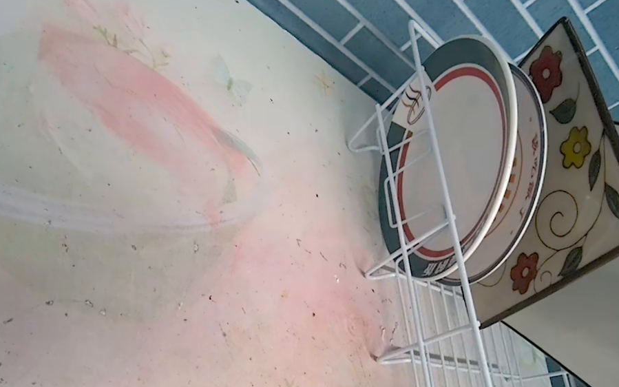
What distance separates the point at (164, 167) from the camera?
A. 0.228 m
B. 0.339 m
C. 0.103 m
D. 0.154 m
B
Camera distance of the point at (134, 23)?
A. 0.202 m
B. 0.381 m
B
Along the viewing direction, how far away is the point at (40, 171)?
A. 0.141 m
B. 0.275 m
B
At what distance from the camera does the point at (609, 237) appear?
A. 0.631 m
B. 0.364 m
B
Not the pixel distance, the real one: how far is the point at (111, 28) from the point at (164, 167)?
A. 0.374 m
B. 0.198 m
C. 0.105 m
C
